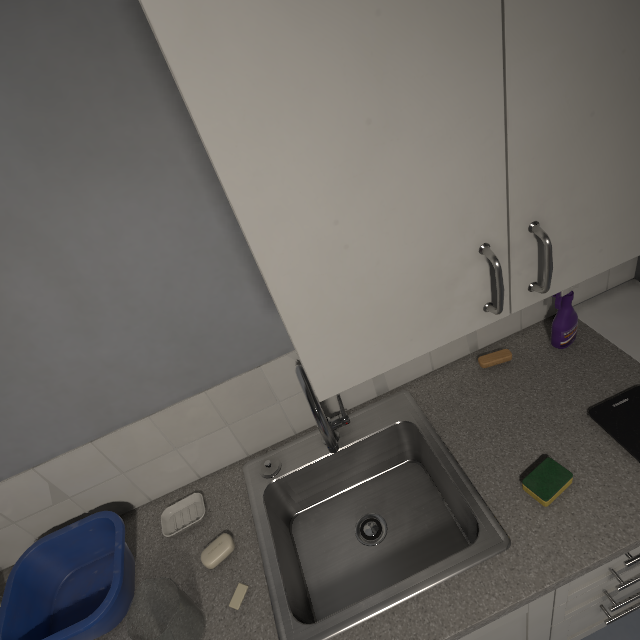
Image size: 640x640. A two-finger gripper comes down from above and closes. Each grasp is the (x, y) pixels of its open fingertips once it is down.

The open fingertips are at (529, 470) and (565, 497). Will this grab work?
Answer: Yes

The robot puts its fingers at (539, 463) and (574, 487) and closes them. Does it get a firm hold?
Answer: Yes

